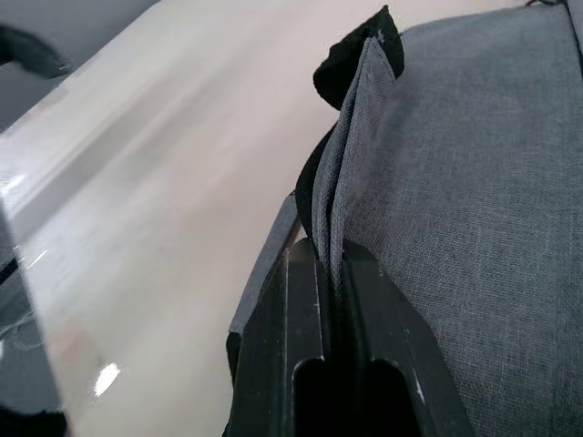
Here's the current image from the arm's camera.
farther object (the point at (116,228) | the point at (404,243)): The point at (116,228)
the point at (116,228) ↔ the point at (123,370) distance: 0.127 m
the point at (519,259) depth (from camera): 0.093 m
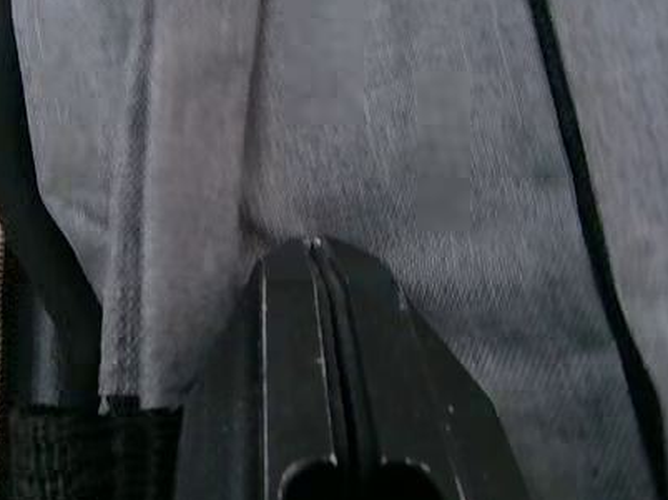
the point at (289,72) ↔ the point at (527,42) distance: 0.035 m
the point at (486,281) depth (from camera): 0.090 m
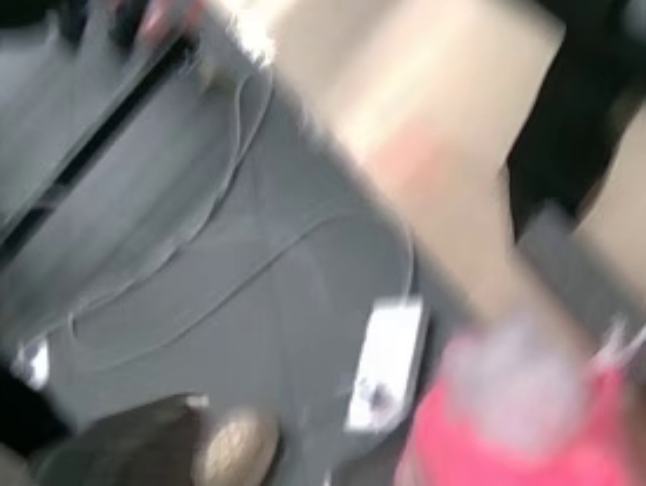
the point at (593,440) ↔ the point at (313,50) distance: 0.220 m
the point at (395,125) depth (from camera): 0.328 m
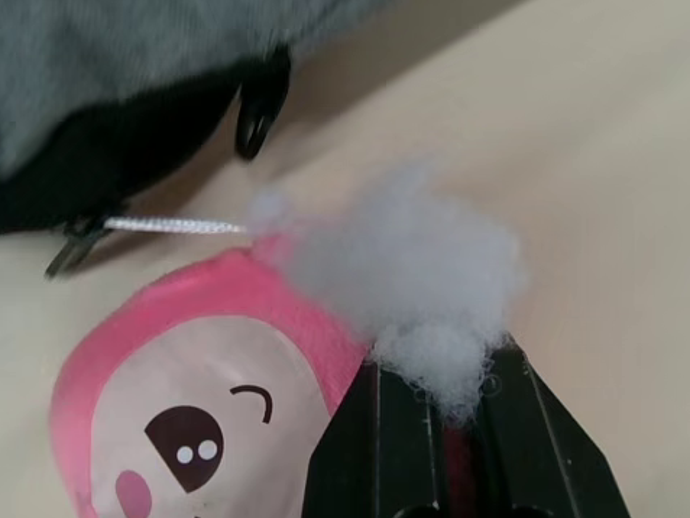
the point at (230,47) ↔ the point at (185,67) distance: 0.008 m
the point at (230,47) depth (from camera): 0.092 m
